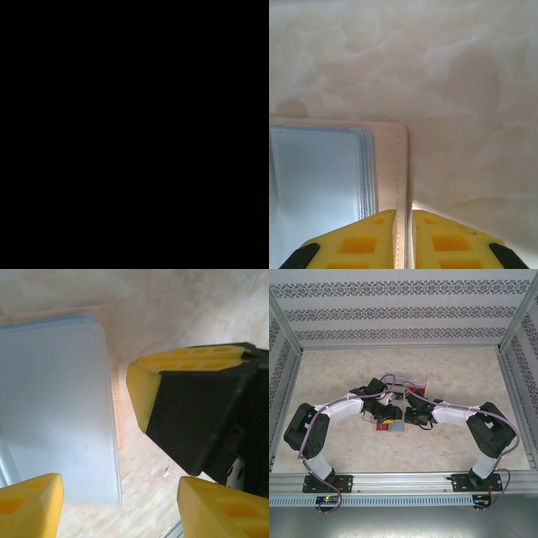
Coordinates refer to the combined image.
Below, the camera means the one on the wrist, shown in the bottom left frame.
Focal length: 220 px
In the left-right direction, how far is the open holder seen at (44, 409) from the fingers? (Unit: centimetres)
left 4.1
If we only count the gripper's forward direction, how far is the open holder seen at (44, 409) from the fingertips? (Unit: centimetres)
3.6
